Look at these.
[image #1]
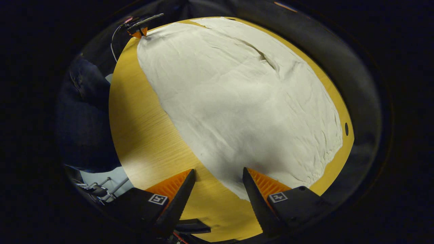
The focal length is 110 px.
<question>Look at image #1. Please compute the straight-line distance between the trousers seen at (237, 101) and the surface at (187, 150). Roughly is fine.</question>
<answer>Approximately 11 centimeters</answer>
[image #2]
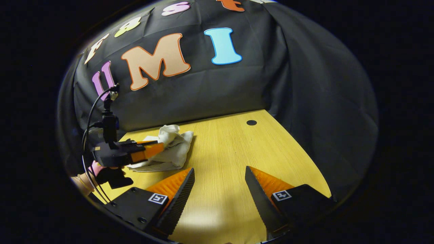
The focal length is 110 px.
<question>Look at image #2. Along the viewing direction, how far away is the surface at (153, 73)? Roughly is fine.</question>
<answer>Approximately 42 centimeters</answer>
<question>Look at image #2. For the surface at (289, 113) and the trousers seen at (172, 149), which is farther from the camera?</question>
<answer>The surface at (289, 113)</answer>
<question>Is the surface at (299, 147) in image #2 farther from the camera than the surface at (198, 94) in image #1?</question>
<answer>Yes</answer>
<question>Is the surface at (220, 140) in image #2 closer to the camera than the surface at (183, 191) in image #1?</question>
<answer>No</answer>
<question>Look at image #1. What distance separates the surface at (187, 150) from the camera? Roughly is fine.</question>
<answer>Approximately 14 centimeters</answer>
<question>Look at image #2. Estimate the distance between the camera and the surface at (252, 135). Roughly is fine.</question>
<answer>Approximately 44 centimeters</answer>
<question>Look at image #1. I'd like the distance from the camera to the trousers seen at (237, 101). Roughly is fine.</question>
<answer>Approximately 15 centimeters</answer>
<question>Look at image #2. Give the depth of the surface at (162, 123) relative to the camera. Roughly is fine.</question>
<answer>Approximately 63 centimeters</answer>
